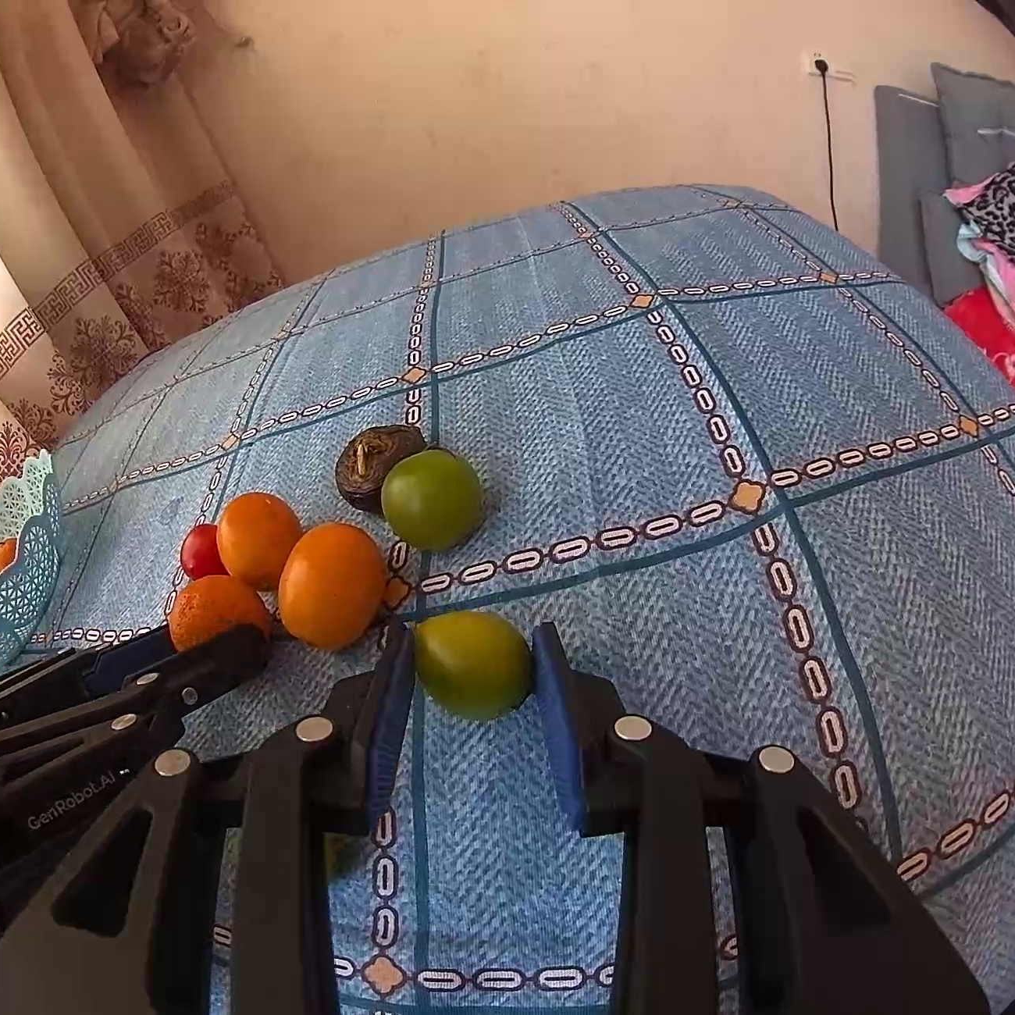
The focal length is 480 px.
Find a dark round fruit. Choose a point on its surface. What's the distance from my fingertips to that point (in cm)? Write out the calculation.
Where the fingertips would meet: pixel (478, 647), depth ≈ 12.9 cm
Dark round fruit: pixel (375, 449), depth ≈ 18.5 cm
Ahead = object depth − fingertip depth = 18.5 − 12.9 = 5.6 cm
Right of the fingertips ≈ -4.0 cm
Down from the fingertips ≈ -6.2 cm
Distance = √(ahead² + right² + down²) = √(5.6² + (-4.0)² + (-6.2)²) = 9.3 cm
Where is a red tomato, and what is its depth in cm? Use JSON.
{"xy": [197, 554], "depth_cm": 18.3}
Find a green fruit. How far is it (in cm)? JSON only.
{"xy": [471, 657], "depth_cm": 11.1}
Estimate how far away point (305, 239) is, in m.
1.008
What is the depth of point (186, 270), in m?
0.689
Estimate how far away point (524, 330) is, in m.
0.247
